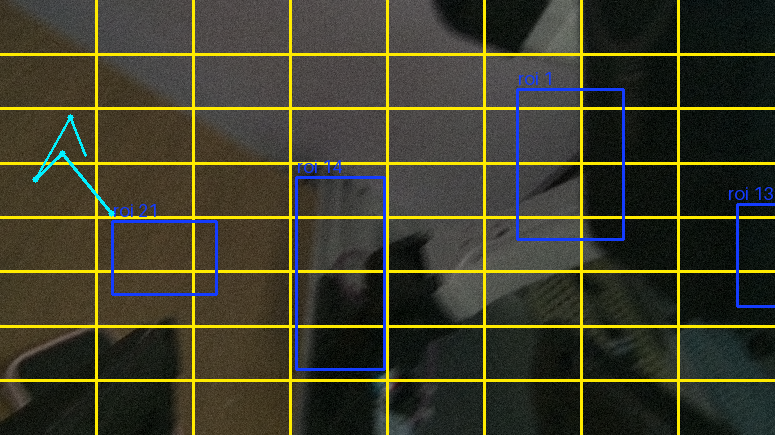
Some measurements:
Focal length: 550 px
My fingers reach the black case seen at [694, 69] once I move 0.059 m right, 0.045 m up and 0.020 m forward.
